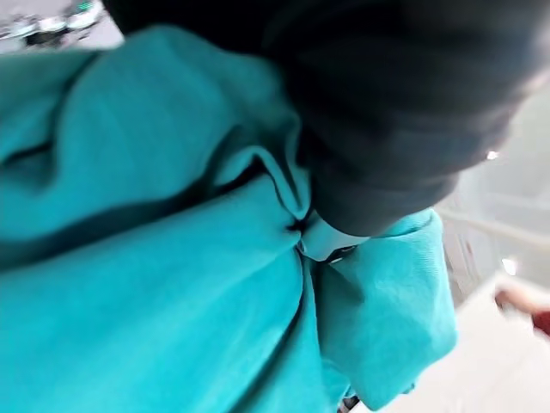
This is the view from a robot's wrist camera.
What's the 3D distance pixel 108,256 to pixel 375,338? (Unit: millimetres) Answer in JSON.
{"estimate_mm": 106}

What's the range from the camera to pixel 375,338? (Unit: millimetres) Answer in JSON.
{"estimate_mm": 117}

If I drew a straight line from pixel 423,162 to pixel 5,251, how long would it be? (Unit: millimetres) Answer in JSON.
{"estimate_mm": 121}

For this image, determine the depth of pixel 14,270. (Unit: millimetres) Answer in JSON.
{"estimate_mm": 61}

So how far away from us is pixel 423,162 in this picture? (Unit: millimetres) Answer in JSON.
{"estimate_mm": 79}

